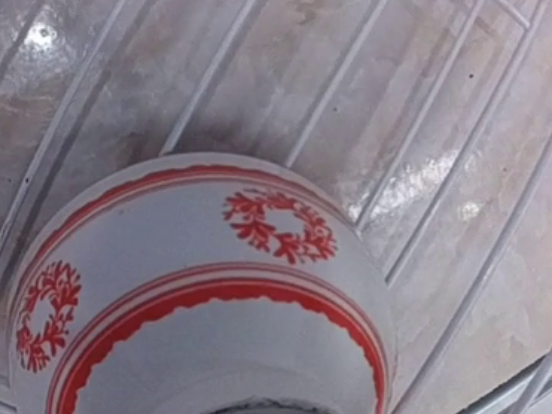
Is the distance from the camera to the red-white bowl located at (203,337) greater than the distance to pixel (420,347)? Yes or no?
Answer:
no
Please estimate how far the red-white bowl located at (203,337) lies from pixel (351,259). Answer in centimeters. Use a full sentence.
Answer:
The vector from the red-white bowl located at (203,337) to pixel (351,259) has a length of 4.2 centimetres.
Give the depth of pixel (255,6) relative to the camera. Answer in centimeters. Tell me briefly.
Answer:
From the lens, pixel (255,6) is about 15.6 centimetres away.
What's the extra depth of pixel (546,145) beyond pixel (176,182), in centimeters? Use a full sentence.
Answer:
The additional distance from the camera to pixel (546,145), beyond pixel (176,182), is 7.8 centimetres.
If I'm looking through this camera, how far away is pixel (351,259), in centimeters? Tell me briefly.
Answer:
Pixel (351,259) appears at a camera distance of 12.1 centimetres.
Which is nearer to the camera, would you say: pixel (347,247) or pixel (496,256)? Use a full sentence.
Answer:
Between pixel (347,247) and pixel (496,256), the one more in the foreground is pixel (347,247).
